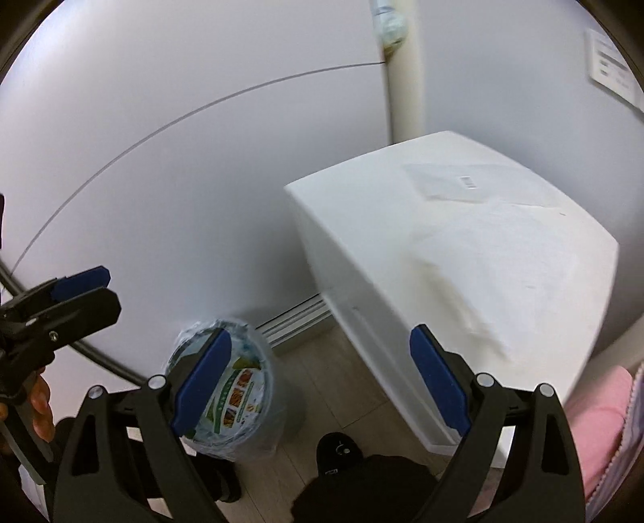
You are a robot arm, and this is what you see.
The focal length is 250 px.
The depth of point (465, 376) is 68 mm.
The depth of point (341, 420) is 583 mm.
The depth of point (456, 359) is 77 mm.
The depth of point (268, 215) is 443 mm.
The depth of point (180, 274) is 425 mm.
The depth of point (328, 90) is 346 mm.
